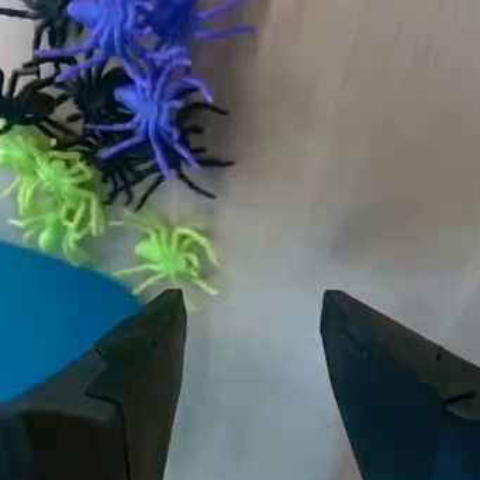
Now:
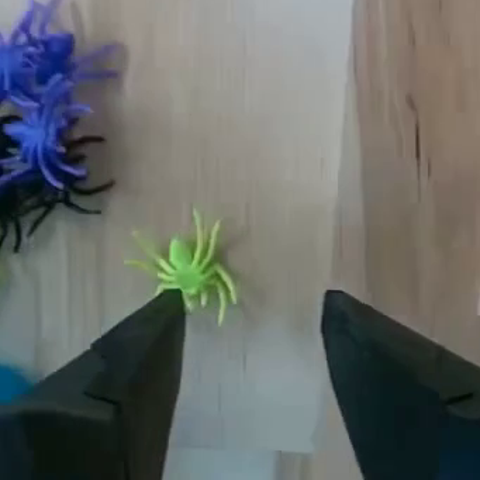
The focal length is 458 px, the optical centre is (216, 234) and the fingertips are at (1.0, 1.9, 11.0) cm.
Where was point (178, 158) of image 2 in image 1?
[314, 145]
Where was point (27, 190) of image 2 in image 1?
[139, 157]
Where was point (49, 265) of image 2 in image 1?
[160, 224]
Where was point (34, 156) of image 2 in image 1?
[145, 132]
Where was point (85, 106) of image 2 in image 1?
[201, 83]
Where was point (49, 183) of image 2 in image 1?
[160, 162]
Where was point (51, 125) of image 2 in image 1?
[163, 103]
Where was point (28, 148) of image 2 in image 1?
[139, 122]
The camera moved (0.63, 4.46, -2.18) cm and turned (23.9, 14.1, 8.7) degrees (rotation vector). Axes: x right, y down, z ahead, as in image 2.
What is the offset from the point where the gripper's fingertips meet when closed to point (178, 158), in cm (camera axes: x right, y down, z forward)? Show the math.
Match in image 1: (314, 145)
Lens distortion: small
With the camera's turn undone = (314, 145) rotated by (-23.9, -14.1, -8.7) degrees = (199, 334)
Parallax in y = 334 - 158 = 176 px
Pixels from centre = 334 - 234 = 100 px
Depth = (focal length * move down - pixels from centre * move ahead) / parallax = (458 * 4.46 - 100 * (-2.18)) / 176 = (2042.68 - (-218)) / 176 = 2260.68 / 176 = 12.8 cm
Right of the camera = (x - centre x) * depth / focal length = (178 - 216) * 12.8 / 458 = -1.1 cm
Down from the camera = (y - centre y) * depth / focal length = (158 - 234) * 12.8 / 458 = -2.1 cm
Offset = (right, down, depth) - fingertips = (-1.1, -2.1, 12.8) - (1.0, 1.9, 11.0) = (-2.1, -4.0, 1.8) cm
Between the fingers? no
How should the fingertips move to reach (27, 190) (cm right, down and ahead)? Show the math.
Match in image 1: (139, 157)
Lens distortion: small
With the camera's turn undone = (139, 157) rotated by (-23.9, -14.1, -8.7) degrees = (14, 377)
Parallax in y = 377 - 190 = 187 px
Pixels from centre = 377 - 234 = 143 px
Depth = (focal length * move down - pixels from centre * move ahead) / parallax = (458 * 4.46 - 143 * (-2.18)) / 187 = (2042.68 - (-311.74)) / 187 = 2354.42 / 187 = 12.6 cm
Right of the camera = (x - centre x) * depth / focal length = (27 - 216) * 12.6 / 458 = -5.2 cm
Down from the camera = (y - centre y) * depth / focal length = (190 - 234) * 12.6 / 458 = -1.2 cm
Offset = (right, down, depth) - fingertips = (-5.2, -1.2, 12.6) - (1.0, 1.9, 11.0) = (-6.2, -3.1, 1.6) cm
Between the fingers? no
